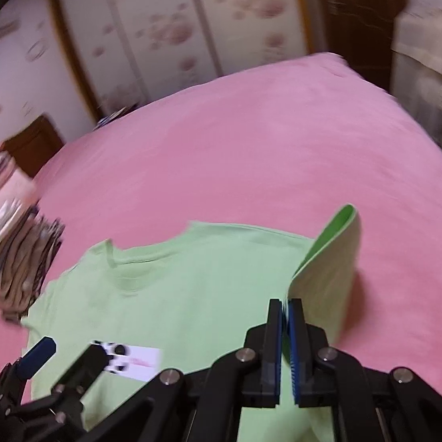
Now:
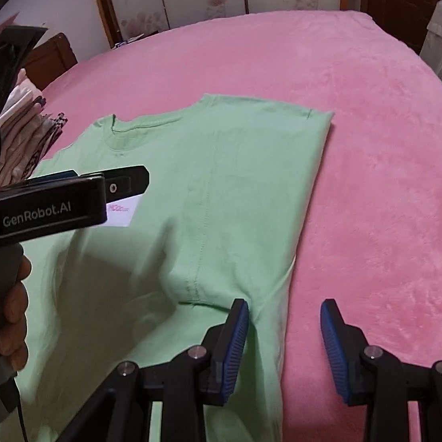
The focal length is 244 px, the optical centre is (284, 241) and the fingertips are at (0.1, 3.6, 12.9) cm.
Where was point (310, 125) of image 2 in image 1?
[303, 257]
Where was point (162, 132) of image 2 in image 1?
[162, 272]
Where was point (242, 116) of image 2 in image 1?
[234, 252]
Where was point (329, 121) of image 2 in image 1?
[320, 250]
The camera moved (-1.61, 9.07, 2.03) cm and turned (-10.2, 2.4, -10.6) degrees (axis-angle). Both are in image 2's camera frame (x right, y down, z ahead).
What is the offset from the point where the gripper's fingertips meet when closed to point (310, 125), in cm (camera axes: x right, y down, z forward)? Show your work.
Same point in image 1: (303, 257)
Lens distortion: too large to triangulate
Estimated depth ≈ 21.5 cm
Right of the camera ≈ 2.5 cm
Down from the camera ≈ -11.2 cm
From the fingertips = (right, down, depth) − fingertips = (2.5, -11.2, 21.5) − (0.1, 3.6, 12.9) = (2.4, -14.8, 8.6) cm
Would closing now pinch that exact spot? no
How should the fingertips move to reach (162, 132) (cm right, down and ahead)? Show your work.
Same point in image 1: (162, 272)
Lens distortion: too large to triangulate
Estimated depth ≈ 24.0 cm
Right of the camera ≈ -14.3 cm
Down from the camera ≈ -12.8 cm
From the fingertips = (right, down, depth) − fingertips = (-14.3, -12.8, 24.0) − (0.1, 3.6, 12.9) = (-14.4, -16.4, 11.1) cm
Would closing now pinch that exact spot? no
